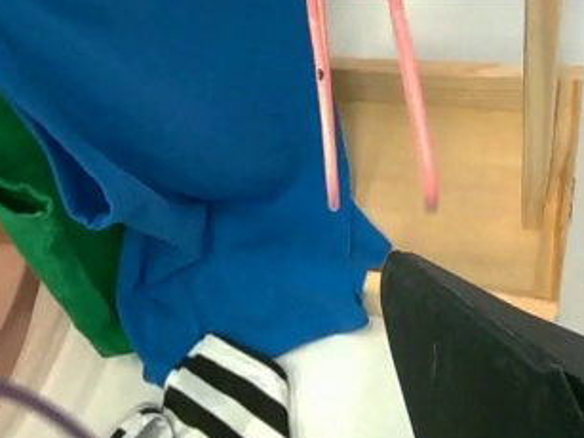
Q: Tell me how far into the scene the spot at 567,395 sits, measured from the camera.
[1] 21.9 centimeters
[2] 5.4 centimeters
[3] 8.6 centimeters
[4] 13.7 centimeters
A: [3]
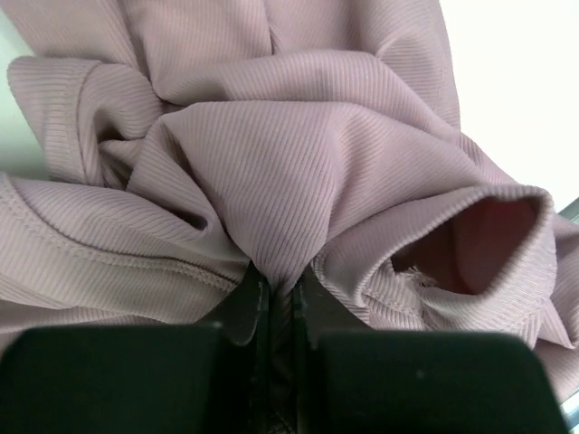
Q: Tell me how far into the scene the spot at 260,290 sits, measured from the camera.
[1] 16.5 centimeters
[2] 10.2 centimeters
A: [2]
